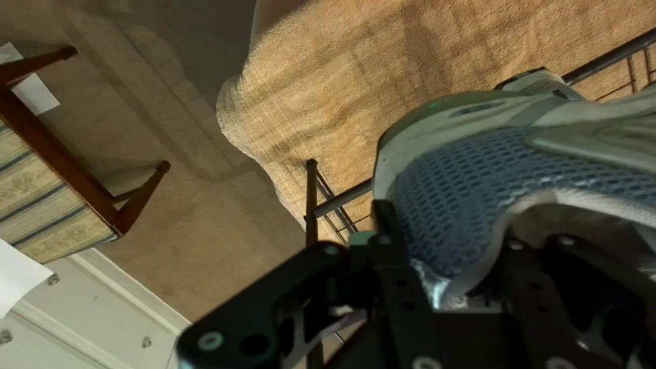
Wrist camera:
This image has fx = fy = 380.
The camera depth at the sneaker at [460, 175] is 13.5 cm.
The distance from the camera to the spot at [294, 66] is 51.4 cm.
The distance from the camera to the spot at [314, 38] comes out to 49.7 cm.
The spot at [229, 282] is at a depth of 172.8 cm.
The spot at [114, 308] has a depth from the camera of 153.5 cm.
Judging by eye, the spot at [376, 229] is 14.7 cm from the camera.
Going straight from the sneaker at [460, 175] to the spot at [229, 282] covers 173.1 cm.
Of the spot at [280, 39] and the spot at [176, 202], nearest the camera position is the spot at [280, 39].
